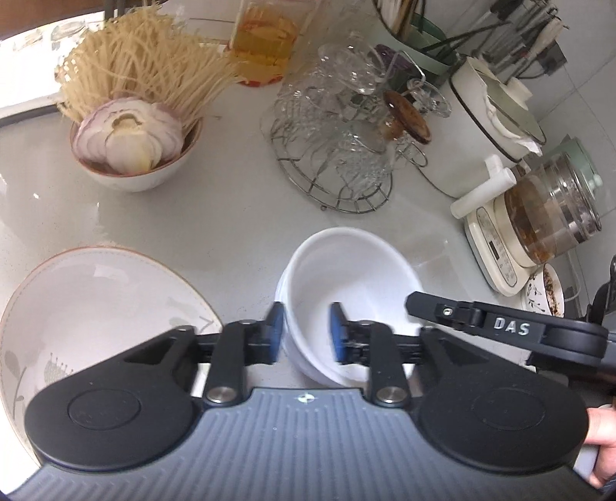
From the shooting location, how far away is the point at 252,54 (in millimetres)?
322

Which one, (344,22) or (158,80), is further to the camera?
(344,22)

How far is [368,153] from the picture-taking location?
9.81 inches

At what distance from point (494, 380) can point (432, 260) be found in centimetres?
32.5

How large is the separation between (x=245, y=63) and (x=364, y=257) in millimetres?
306

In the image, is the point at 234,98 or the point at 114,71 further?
the point at 234,98

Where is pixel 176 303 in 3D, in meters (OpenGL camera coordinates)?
(-0.091, -0.042, -0.183)

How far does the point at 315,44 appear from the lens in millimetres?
344

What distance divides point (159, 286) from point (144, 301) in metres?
0.026

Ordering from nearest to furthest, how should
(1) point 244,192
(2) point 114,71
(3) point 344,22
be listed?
(2) point 114,71 → (1) point 244,192 → (3) point 344,22

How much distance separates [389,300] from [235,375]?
167 mm

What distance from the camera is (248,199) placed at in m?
0.284

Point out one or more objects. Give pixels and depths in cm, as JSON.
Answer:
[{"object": "white bowl", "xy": [350, 292], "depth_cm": 21.9}, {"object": "pale counter", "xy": [230, 223], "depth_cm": 26.6}, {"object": "big patterned plate", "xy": [96, 304], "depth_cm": 17.9}]

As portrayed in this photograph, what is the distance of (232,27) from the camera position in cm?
34.8

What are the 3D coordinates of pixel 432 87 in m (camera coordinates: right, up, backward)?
(0.146, 0.181, -0.281)

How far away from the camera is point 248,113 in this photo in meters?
0.333

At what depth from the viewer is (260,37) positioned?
0.303 m

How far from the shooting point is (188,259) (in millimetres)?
236
